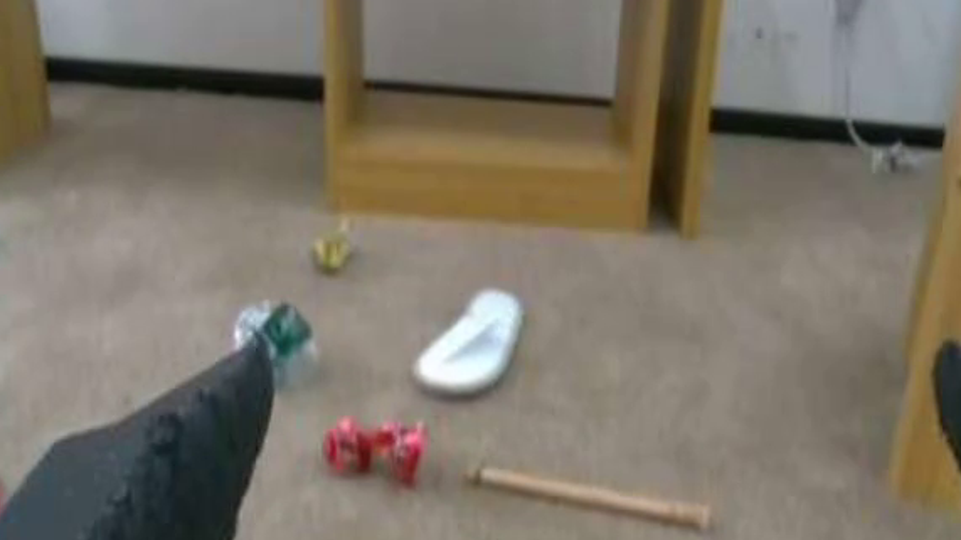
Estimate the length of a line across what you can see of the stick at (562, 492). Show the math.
True size ~ 26.5 cm
Opposite edges: (469, 476), (711, 519)
Size in pixels = sqrt((711 - 469)**2 + (519 - 476)**2) = 246 px
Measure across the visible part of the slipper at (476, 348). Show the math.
True size ~ 9.2 cm
Opposite edges: (453, 327), (503, 374)
Size in pixels = sqrt((503 - 453)**2 + (374 - 327)**2) = 69 px
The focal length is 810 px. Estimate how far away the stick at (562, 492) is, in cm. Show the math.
Depth = focal length * true size / size in pixels = 810 * 26.5 / 246 = 87.3 cm
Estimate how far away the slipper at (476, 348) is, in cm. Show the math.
Depth = focal length * true size / size in pixels = 810 * 9.2 / 69 = 108.0 cm
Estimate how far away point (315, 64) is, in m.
2.01
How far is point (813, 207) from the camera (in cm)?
171.1
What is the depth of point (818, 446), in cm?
101.3
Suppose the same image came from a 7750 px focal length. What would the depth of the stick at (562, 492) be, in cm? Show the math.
Depth = focal length * true size / size in pixels = 7750 * 26.5 / 246 = 834.9 cm
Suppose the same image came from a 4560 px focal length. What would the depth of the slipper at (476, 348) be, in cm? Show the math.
Depth = focal length * true size / size in pixels = 4560 * 9.2 / 69 = 608.0 cm
